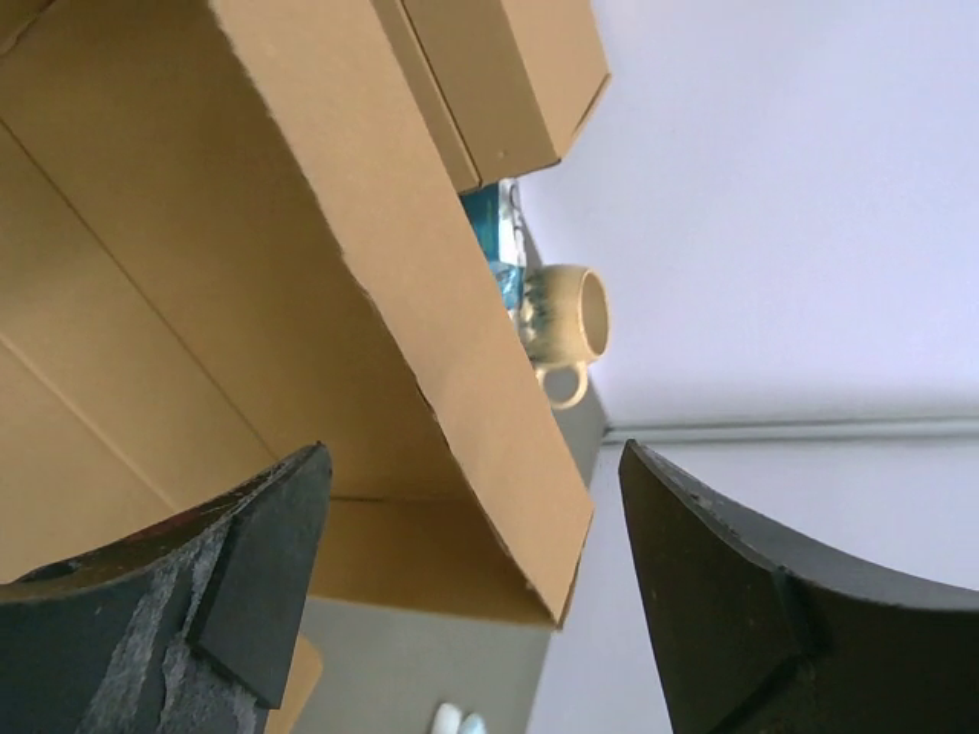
Still short of the mug after the jaws advance 600 millimeters straight ahead?
Answer:
Nope.
Before grasping the box at (155, 283), does the gripper need to go left?
Answer:
Yep.
Determine the axial distance between the fingertips and the box at (155, 283).
Answer:
Around 125 millimeters.
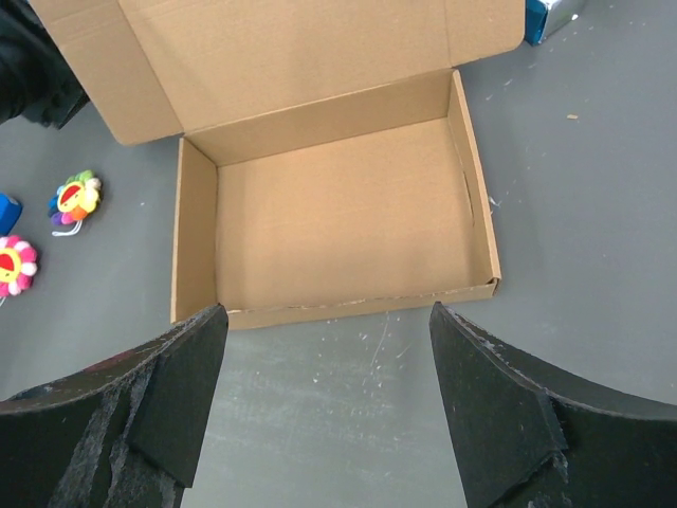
Still short of the box at (332, 193) after the jaws advance 100 millimeters straight ahead?
Answer:
Yep.
